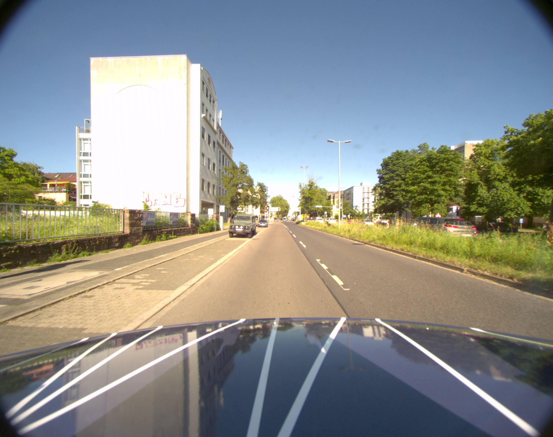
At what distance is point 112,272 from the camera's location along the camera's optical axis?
18.7ft

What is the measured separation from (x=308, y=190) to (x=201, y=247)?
33.7 meters

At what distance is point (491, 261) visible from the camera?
4967 mm

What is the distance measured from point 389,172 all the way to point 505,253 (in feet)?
141

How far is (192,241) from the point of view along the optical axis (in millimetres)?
12892

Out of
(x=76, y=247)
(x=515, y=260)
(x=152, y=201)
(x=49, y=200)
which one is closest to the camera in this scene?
(x=515, y=260)

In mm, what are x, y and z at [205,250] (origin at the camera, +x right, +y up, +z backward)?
(-3631, -1665, -10014)

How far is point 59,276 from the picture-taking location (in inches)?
209

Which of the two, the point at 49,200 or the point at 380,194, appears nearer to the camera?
the point at 49,200

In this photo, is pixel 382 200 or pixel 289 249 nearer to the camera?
pixel 289 249

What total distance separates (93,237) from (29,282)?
3638 mm

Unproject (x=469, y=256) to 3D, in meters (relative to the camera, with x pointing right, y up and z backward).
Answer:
(5.79, -1.15, -5.81)

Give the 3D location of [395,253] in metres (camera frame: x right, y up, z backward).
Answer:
(5.14, -1.49, -8.35)

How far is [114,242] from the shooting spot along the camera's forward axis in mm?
8645

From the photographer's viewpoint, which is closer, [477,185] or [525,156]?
[525,156]

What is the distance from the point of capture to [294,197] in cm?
4353

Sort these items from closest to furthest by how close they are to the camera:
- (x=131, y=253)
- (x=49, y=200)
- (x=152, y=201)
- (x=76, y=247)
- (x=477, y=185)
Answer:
1. (x=76, y=247)
2. (x=131, y=253)
3. (x=152, y=201)
4. (x=49, y=200)
5. (x=477, y=185)

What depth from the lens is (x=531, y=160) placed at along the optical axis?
53.2ft

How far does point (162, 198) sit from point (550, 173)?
4041 cm

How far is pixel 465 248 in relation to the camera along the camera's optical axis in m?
6.64

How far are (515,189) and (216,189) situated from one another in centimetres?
5539

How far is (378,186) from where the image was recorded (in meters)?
45.6

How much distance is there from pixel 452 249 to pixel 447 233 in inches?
82.3
